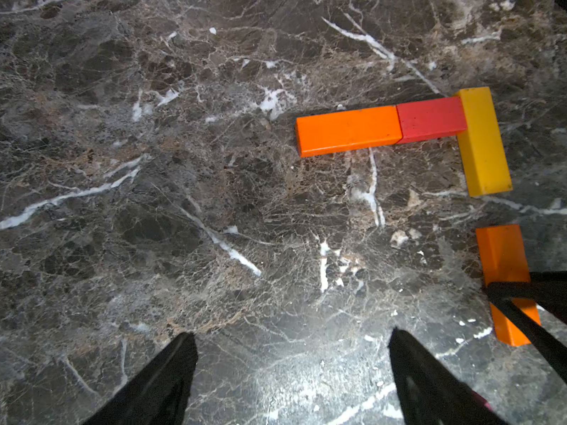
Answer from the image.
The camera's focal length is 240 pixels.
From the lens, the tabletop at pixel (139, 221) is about 7.9 in away.
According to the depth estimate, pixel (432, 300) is 8.0 in from the camera.
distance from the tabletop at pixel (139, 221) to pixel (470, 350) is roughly 11.6 in
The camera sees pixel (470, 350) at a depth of 7.9 in.
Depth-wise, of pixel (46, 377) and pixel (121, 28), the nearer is pixel (46, 377).
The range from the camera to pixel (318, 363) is 7.7 in.
